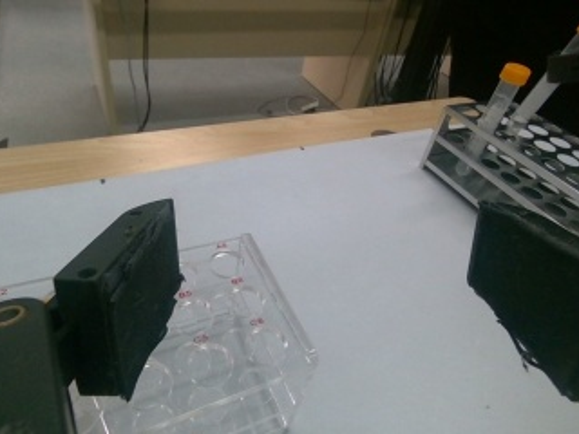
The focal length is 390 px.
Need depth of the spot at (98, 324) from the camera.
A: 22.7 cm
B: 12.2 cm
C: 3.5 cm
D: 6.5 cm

D

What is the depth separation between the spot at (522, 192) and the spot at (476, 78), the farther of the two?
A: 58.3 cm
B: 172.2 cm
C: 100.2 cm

C

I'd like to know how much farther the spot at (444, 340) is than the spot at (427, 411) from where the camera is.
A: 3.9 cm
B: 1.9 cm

A

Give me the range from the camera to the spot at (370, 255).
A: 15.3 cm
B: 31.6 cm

B

